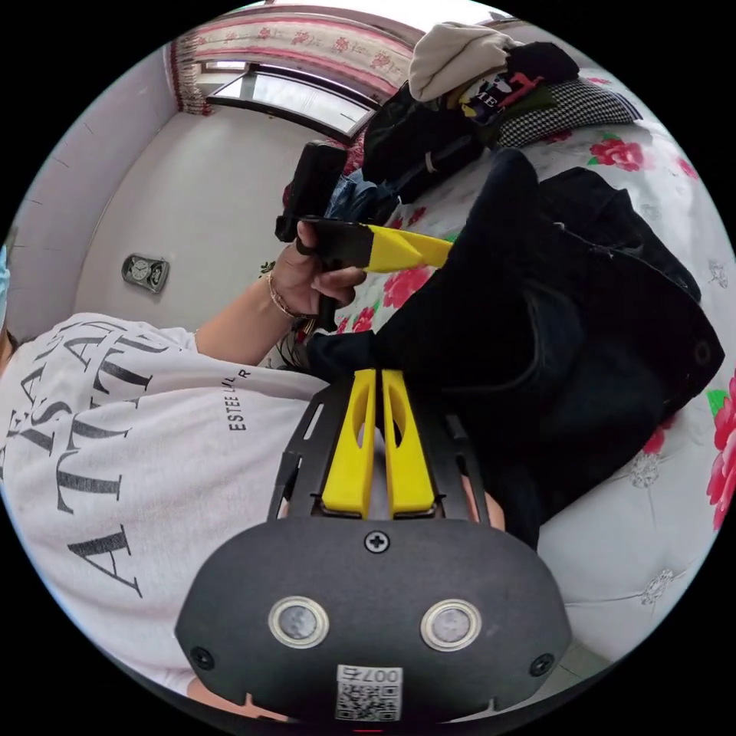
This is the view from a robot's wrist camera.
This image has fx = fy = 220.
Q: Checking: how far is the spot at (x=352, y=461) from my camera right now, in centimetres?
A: The camera is 7.1 centimetres from the spot at (x=352, y=461).
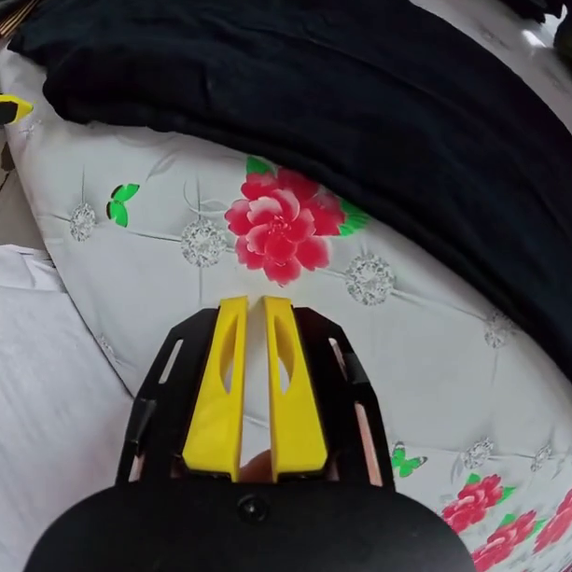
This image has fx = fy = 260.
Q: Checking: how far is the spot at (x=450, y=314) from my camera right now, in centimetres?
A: The camera is 15.8 centimetres from the spot at (x=450, y=314).
